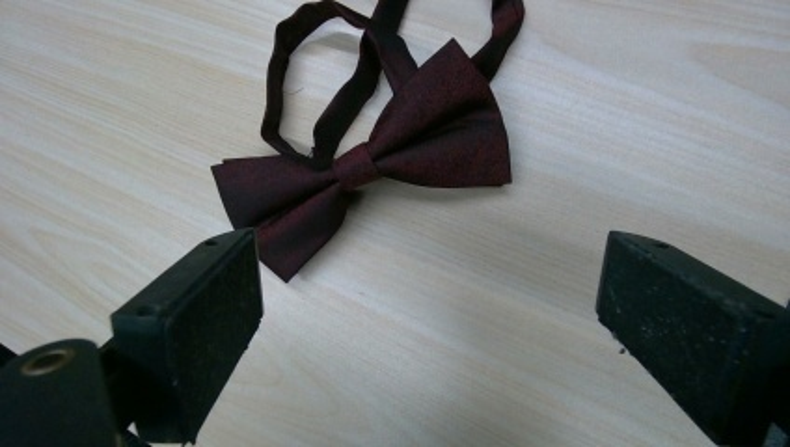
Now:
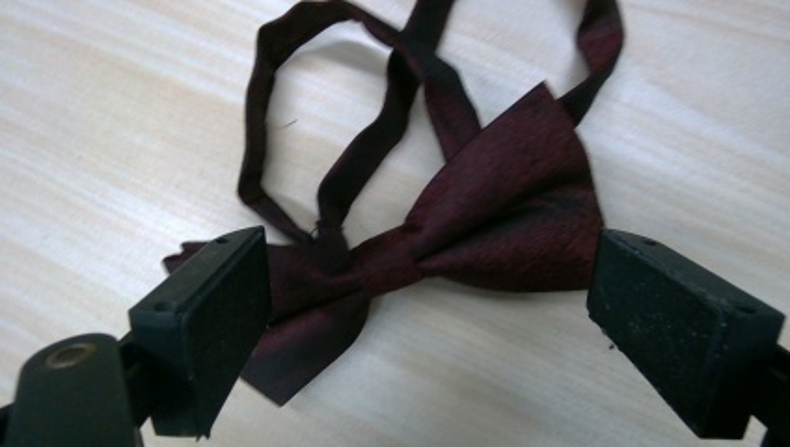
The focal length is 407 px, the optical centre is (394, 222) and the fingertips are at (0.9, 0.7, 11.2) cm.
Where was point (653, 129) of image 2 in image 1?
[547, 75]
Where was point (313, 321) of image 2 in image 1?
[306, 208]
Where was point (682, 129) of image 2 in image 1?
[568, 73]
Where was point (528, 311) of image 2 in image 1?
[463, 209]
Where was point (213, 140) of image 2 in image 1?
[246, 106]
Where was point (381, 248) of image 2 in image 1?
[352, 155]
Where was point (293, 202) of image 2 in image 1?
[300, 143]
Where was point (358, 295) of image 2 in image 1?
[336, 185]
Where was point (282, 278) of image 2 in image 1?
[280, 180]
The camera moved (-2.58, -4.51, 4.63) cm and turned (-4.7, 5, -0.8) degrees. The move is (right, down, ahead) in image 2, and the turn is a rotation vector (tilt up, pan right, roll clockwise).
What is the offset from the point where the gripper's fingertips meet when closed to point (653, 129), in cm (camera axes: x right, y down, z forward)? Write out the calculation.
Same point in image 1: (547, 75)
Lens distortion: small
With the camera's turn undone = (547, 75) rotated by (4.7, -5, 0.8) degrees = (514, 43)
Parallax in x = 514 - 653 = -139 px
Pixels from centre = 514 - 394 = 120 px
Depth = (focal length * move right - pixels from centre * move ahead) / parallax = (407 * (-2.58) - 120 * 4.63) / (-139) = (-1050.06 - 555.6) / (-139) = -1605.66 / (-139) = 11.6 cm
Right of the camera = (x - centre x) * depth / focal length = (653 - 394) * 11.6 / 407 = 7.4 cm
Down from the camera = (y - centre y) * depth / focal length = (129 - 222) * 11.6 / 407 = -2.7 cm
From the fingertips = (right, down, depth) - fingertips = (7.4, -2.7, 11.6) - (0.9, 0.7, 11.2) = (6.5, -3.4, 0.4) cm
Is that point where the fingertips would close? no
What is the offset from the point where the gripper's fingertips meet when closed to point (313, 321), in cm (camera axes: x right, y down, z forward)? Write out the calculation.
Same point in image 1: (306, 208)
Lens distortion: small
With the camera's turn undone = (306, 208) rotated by (4.7, -5, 0.8) degrees = (268, 172)
Parallax in y = 172 - 321 = -149 px
Pixels from centre = 172 - 222 = -50 px
Depth = (focal length * move down - pixels from centre * move ahead) / parallax = (407 * (-4.51) - (-50) * 4.63) / (-149) = (-1835.57 - (-231.5)) / (-149) = -1604.07 / (-149) = 10.8 cm
Right of the camera = (x - centre x) * depth / focal length = (313 - 394) * 10.8 / 407 = -2.1 cm
Down from the camera = (y - centre y) * depth / focal length = (321 - 222) * 10.8 / 407 = 2.6 cm
From the fingertips = (right, down, depth) - fingertips = (-2.1, 2.6, 10.8) - (0.9, 0.7, 11.2) = (-3.0, 1.9, -0.4) cm
Is that point where the fingertips would close? maybe
